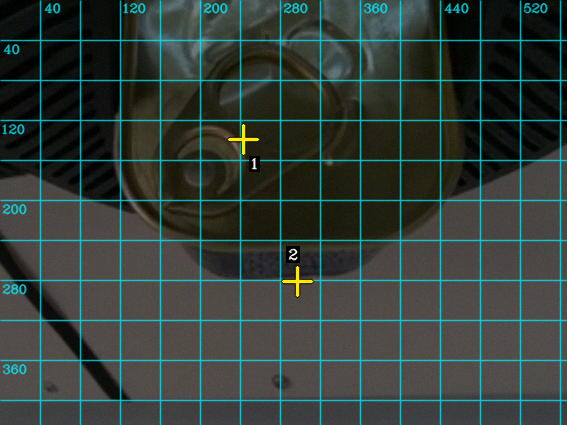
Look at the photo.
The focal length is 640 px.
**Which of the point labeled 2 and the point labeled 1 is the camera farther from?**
the point labeled 2

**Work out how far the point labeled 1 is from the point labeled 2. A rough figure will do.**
0.33 m

